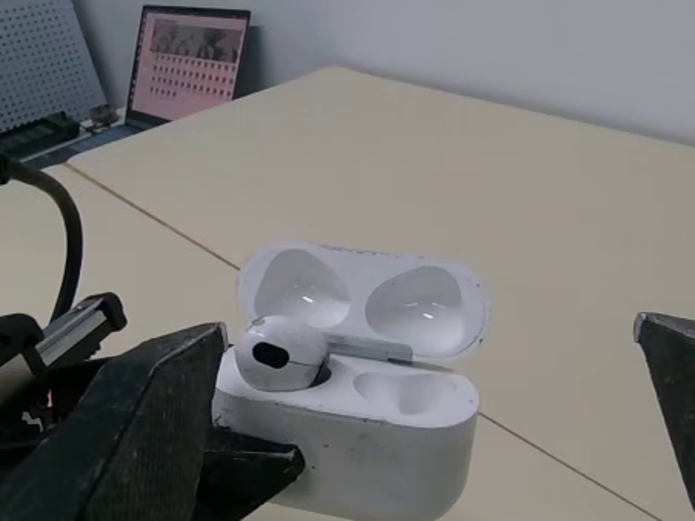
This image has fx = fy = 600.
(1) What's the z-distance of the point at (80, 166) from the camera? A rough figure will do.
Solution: Around 67cm.
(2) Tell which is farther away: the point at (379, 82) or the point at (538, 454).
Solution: The point at (379, 82).
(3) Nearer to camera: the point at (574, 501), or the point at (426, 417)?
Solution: The point at (426, 417).
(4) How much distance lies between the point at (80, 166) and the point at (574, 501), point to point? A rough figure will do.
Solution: Around 61cm.
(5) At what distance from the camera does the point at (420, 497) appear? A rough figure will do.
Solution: Around 12cm.
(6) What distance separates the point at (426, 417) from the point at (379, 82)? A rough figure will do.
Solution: Around 75cm.
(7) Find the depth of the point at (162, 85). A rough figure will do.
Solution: Around 116cm.
